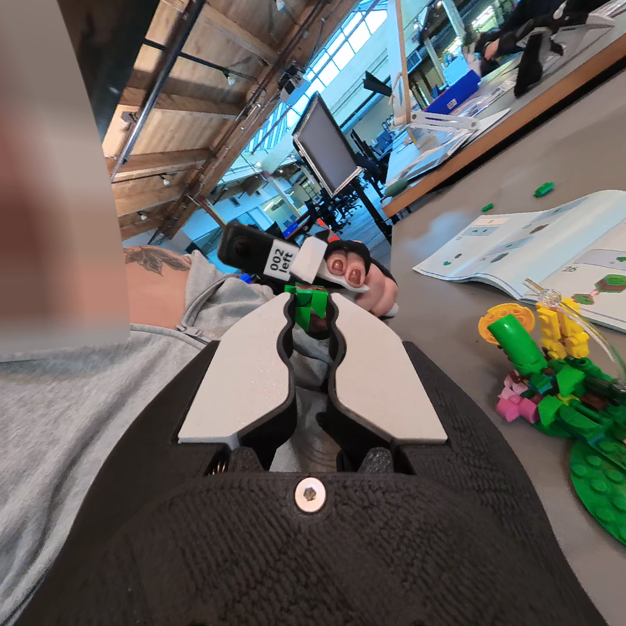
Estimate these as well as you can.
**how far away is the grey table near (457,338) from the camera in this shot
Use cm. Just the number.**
24.3

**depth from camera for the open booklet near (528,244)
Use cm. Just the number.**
24.6

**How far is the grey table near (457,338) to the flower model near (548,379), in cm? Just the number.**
10.1

